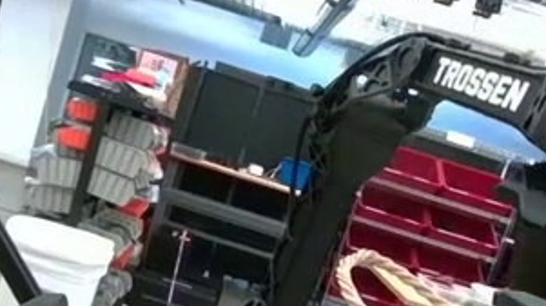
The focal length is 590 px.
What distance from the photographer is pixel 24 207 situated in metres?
2.555

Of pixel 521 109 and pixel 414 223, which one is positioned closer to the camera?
pixel 521 109

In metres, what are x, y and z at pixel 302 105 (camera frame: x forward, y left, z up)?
(4.335, -0.198, 0.329)

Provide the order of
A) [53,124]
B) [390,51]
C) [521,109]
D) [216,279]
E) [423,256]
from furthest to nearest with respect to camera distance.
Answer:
[423,256]
[216,279]
[53,124]
[390,51]
[521,109]

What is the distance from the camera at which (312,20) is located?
5.197m

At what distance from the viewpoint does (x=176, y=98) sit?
3.380 m

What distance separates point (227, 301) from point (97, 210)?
153.3 centimetres

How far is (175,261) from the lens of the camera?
3.619 m

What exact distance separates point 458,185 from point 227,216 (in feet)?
5.767

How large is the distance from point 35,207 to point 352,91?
232.0cm

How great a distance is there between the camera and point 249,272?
3.813m

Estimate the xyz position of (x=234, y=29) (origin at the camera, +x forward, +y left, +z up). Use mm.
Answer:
(5282, 350, 1070)

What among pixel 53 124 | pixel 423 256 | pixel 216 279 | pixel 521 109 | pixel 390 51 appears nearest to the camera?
pixel 521 109

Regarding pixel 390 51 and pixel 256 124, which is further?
pixel 256 124

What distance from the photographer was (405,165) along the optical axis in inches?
173.53

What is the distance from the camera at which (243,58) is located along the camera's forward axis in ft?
17.353

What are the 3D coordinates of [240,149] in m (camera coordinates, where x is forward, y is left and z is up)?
(4.187, 0.241, 0.017)

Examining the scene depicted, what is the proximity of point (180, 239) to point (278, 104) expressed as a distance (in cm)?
124.9

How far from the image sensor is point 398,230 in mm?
4147

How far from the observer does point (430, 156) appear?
447.3cm

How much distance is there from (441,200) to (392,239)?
1.462 ft

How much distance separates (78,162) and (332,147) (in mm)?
2119

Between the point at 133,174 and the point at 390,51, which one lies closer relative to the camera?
the point at 390,51
